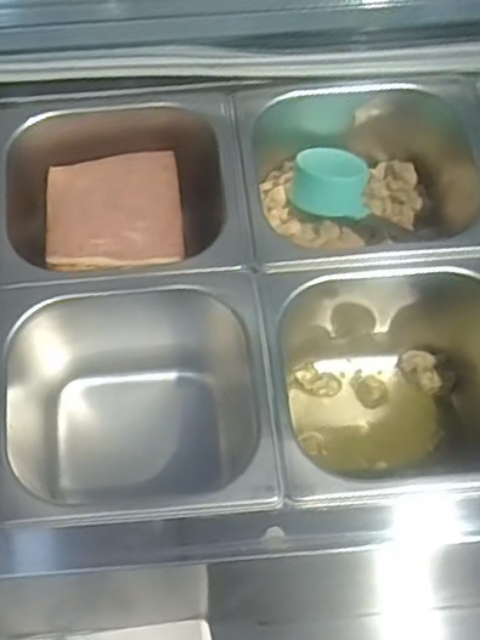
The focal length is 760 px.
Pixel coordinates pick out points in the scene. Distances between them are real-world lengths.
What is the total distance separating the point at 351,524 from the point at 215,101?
32.9 centimetres

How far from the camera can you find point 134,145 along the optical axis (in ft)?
2.017

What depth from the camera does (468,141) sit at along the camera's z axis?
580 mm

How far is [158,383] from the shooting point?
57.8 cm

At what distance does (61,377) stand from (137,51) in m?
0.263

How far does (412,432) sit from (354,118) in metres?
0.247

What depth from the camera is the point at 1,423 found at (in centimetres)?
45.4

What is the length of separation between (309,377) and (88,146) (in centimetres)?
25.3

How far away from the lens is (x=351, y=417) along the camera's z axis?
573mm

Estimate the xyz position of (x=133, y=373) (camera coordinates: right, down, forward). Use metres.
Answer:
(-0.083, 0.041, 0.581)

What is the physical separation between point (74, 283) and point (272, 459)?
0.176 meters

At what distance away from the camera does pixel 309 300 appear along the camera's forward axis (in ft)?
1.712

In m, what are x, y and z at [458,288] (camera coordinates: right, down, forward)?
(0.149, -0.020, 0.548)

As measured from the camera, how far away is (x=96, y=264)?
54.0cm

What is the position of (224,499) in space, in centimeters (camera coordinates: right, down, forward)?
(-0.9, 10.6, 44.2)

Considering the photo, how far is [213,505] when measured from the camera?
1.427ft

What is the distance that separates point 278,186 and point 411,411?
20.6 centimetres

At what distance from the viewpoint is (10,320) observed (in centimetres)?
48.8
